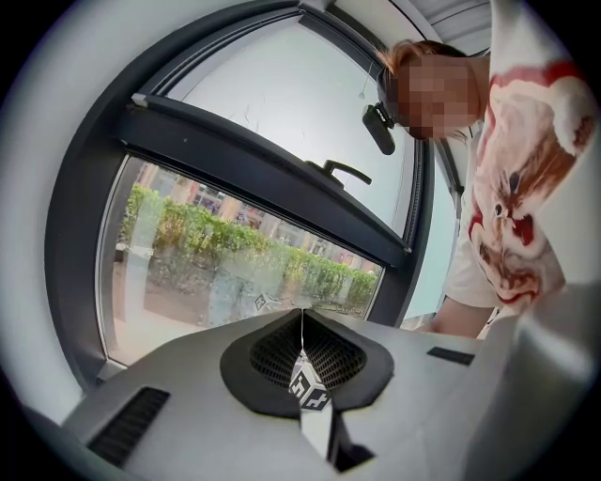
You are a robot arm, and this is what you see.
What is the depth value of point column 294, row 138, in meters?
Roughly 0.293m from the viewpoint.
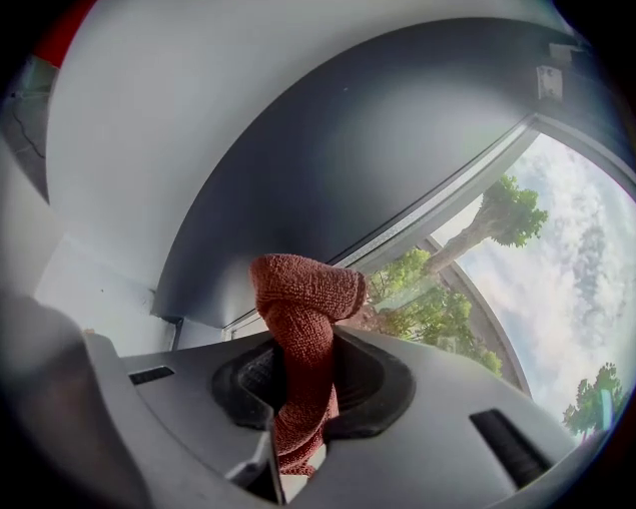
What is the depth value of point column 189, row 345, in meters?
Roughly 0.150m from the viewpoint.
